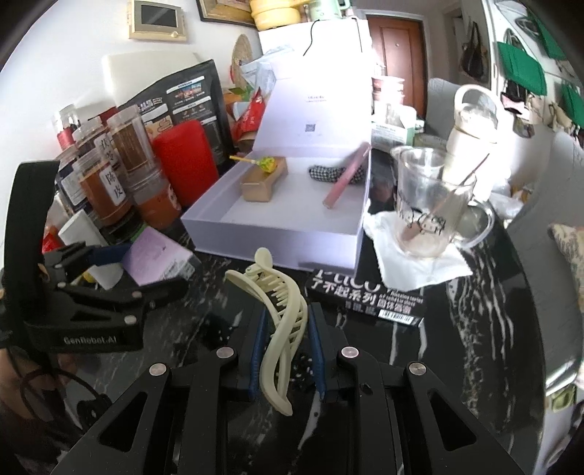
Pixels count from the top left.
viewer distance to pixel (252, 396): 66 millimeters
pixel (360, 129)/pixel (268, 143) closer to camera: Pixel (360, 129)
which farther pixel (202, 98) vs pixel (296, 389): Pixel (202, 98)
estimated 3D distance, pixel (360, 129) to pixel (289, 306): 350 millimeters
camera range to pixel (289, 306): 111 millimeters
pixel (464, 251) observed depth: 223 millimeters
